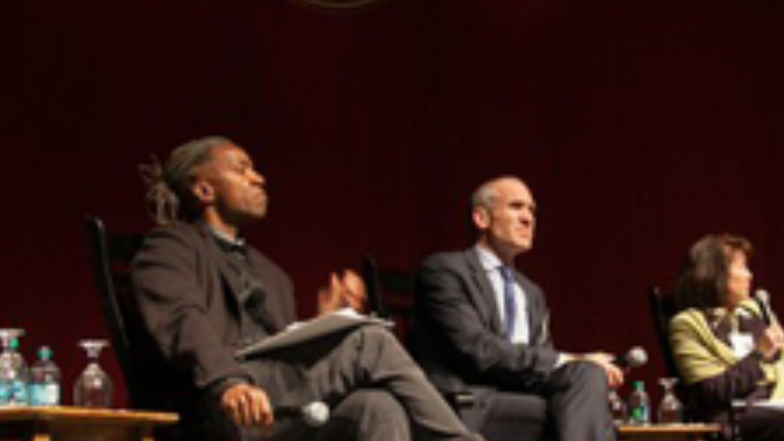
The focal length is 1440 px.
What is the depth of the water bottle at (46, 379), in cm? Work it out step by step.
Edges: (45, 345), (45, 406)
Actual span: about 11.6 cm
Span in pixels = 406 - 345 = 61 px
Depth = focal length * actual span / span in pixels = 1440 * 11.6 / 61 = 273.8 cm
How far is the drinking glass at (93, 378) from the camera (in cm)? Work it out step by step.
Edges: (96, 338), (92, 408)
Actual span: about 14.8 cm
Span in pixels = sqrt((96 - 92)^2 + (408 - 338)^2) = 70 px
Depth = focal length * actual span / span in pixels = 1440 * 14.8 / 70 = 304.5 cm
